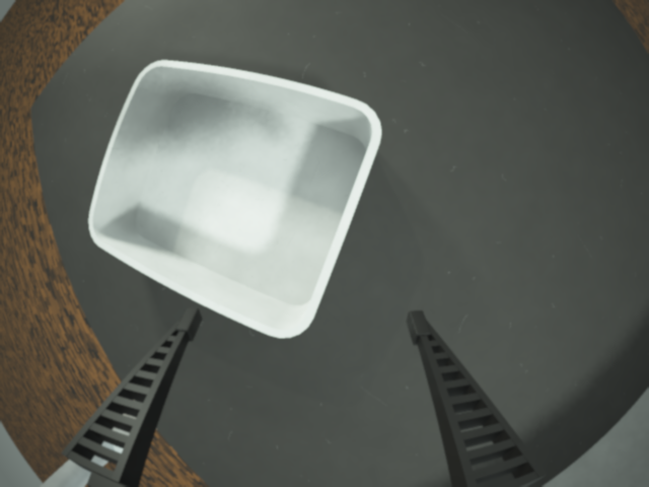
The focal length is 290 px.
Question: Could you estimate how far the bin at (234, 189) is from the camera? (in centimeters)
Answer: 28.0 centimeters

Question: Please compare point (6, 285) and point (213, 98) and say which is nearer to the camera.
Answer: point (213, 98)

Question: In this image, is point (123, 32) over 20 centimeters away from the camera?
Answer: yes

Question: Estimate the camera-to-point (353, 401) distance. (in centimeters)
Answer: 28.7 centimeters

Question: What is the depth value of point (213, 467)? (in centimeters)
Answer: 31.0 centimeters

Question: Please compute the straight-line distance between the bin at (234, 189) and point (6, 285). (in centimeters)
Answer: 227.1 centimeters

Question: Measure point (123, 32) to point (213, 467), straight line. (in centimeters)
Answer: 67.4 centimeters

